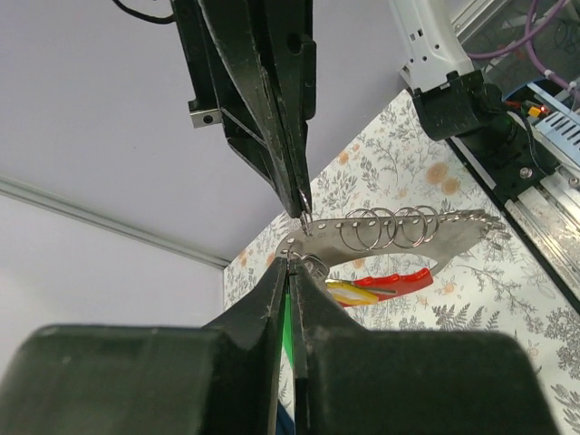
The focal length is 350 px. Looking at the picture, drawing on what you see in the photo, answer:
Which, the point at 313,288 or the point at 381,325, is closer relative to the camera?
the point at 313,288

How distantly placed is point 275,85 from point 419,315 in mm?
439

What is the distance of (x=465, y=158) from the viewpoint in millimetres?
544

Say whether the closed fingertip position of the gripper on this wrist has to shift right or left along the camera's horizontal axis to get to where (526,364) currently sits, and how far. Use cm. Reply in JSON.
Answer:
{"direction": "right", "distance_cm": 2.6}

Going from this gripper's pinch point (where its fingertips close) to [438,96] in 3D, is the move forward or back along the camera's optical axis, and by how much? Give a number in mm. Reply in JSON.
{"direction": "forward", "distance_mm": 283}

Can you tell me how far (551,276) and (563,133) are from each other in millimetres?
188

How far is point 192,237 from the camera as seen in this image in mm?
1024

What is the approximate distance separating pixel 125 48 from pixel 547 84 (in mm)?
694

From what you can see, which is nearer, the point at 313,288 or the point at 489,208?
the point at 313,288

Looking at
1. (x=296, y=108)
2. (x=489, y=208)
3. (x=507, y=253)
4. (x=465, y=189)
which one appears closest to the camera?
(x=296, y=108)

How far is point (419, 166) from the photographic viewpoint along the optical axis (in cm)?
61.1

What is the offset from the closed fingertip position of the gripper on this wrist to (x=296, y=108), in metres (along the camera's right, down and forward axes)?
(0.006, -0.073, 0.018)

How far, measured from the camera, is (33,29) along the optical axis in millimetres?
602

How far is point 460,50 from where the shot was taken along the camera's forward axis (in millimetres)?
415

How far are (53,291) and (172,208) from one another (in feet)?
1.07

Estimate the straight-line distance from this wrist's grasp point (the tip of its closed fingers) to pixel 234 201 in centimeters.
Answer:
81.6

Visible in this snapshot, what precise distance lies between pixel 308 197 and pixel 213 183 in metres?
0.76

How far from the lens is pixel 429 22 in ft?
1.35

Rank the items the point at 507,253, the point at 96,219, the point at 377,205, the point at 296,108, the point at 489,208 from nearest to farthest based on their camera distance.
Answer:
the point at 296,108, the point at 507,253, the point at 489,208, the point at 377,205, the point at 96,219

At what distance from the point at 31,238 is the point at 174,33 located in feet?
1.81

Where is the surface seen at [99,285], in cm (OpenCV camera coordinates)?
(-45.1, 14.9, 81.8)

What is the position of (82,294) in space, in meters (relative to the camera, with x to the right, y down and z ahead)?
(-0.469, 0.162, 0.779)

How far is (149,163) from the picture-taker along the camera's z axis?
82.8 cm

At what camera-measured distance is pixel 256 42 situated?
0.534 ft

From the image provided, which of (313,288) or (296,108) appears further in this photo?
(296,108)

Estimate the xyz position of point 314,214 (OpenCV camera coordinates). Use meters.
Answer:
(0.051, -0.019, 0.831)

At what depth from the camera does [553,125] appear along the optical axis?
456mm
